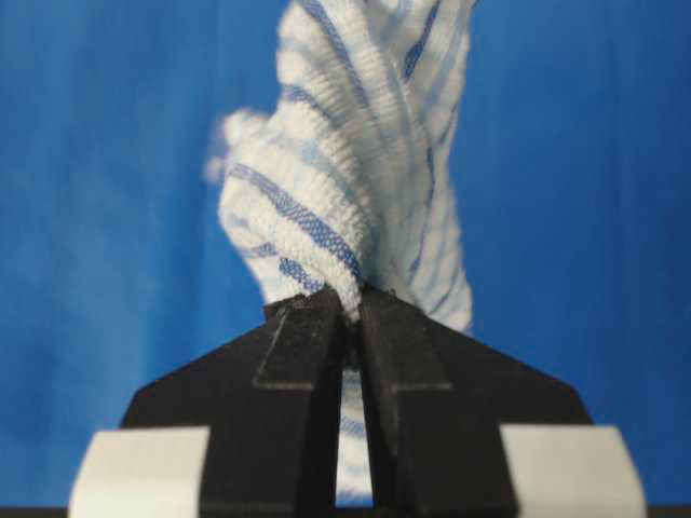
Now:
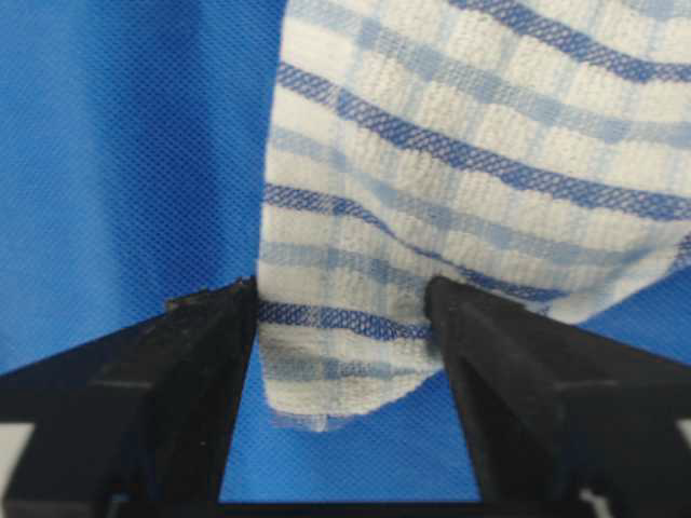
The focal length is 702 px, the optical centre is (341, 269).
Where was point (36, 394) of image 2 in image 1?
on the gripper
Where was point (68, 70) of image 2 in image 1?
[148, 309]
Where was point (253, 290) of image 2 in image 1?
on the gripper
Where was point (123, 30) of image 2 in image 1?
[174, 297]
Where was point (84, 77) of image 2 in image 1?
[154, 312]
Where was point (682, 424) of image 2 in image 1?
on the gripper
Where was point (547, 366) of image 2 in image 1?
on the gripper
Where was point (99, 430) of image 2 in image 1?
on the gripper
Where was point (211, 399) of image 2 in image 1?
on the gripper
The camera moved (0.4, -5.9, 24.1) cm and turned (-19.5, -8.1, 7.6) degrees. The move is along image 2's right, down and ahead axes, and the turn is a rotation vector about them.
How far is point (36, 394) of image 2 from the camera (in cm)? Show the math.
Match in image 1: it moves with the camera, so can't triangulate
Estimated depth ~ 8.5 cm
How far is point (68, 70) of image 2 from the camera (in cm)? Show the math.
Match in image 1: (148, 309)
Lens distortion: small
Corrected for the turn = (148, 309) rotated by (19.5, 8.1, -7.6) degrees = (238, 87)
Shift in x = 238 - 68 = 170 px
Pixels from centre = 238 - 341 = -103 px
Depth = (focal length * move right - pixels from centre * move ahead) / shift = (702 * 0.4 - (-103) * 24.1) / 170 = (280.8 - (-2482.3)) / 170 = 2763.1 / 170 = 16.3 cm
